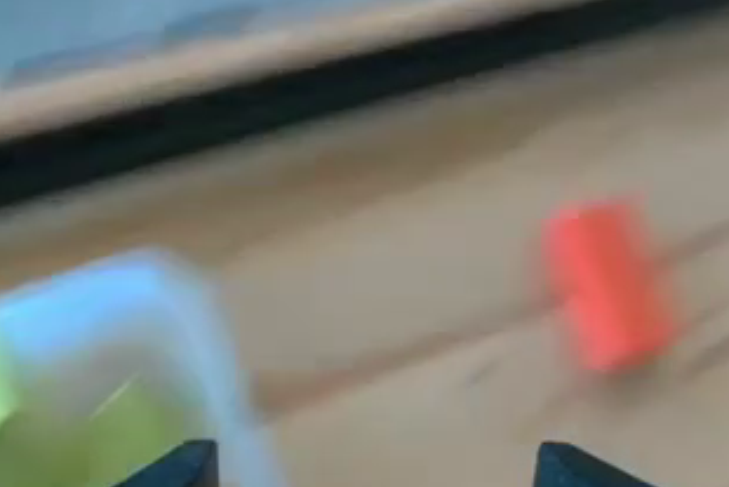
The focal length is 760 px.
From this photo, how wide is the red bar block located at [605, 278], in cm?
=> 4 cm
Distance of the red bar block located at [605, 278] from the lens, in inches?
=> 11 in
